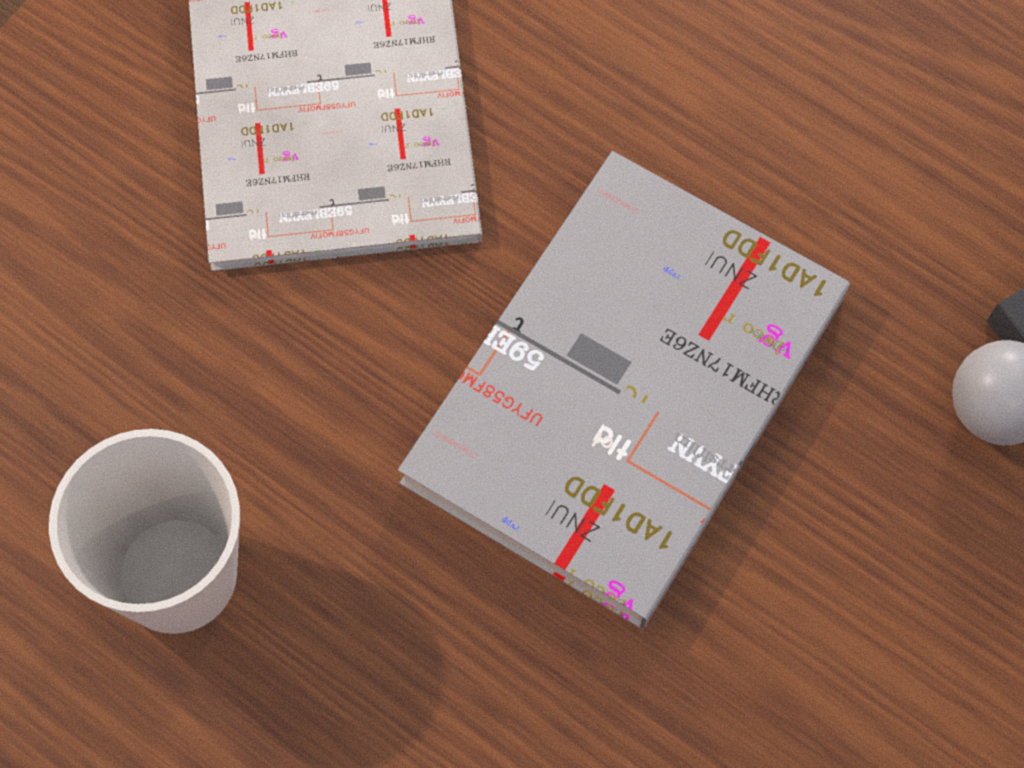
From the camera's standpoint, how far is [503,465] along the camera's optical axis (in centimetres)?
85.3

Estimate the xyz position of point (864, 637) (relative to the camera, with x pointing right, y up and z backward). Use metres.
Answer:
(0.154, -0.111, -0.848)

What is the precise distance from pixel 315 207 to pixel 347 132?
0.137ft

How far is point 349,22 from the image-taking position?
941 mm

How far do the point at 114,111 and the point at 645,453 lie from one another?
307 millimetres

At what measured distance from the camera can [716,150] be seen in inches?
36.64

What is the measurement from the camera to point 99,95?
3.073 feet

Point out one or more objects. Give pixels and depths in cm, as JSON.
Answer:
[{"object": "ball", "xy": [992, 392], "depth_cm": 84.4}]

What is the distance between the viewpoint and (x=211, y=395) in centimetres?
88.4

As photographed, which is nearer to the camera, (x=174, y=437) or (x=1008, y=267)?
(x=174, y=437)

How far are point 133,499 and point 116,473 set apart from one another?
0.028 meters

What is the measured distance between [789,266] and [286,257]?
0.763 feet

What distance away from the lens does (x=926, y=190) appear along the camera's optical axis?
3.034 feet

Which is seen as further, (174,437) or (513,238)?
(513,238)

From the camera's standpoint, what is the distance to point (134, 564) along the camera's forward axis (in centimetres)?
85.1

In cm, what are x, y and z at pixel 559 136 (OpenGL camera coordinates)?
(2.3, 11.9, -93.2)

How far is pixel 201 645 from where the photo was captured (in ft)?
2.767
